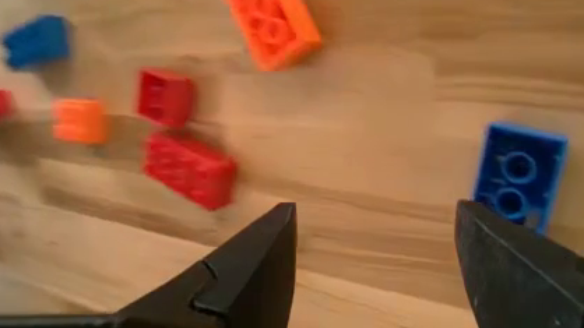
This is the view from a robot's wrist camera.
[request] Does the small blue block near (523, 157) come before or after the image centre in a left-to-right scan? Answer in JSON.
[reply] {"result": "after"}
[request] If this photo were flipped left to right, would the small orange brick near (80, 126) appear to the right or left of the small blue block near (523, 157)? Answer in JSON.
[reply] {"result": "right"}
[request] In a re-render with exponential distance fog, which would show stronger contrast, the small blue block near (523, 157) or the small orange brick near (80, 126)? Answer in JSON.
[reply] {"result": "the small blue block"}
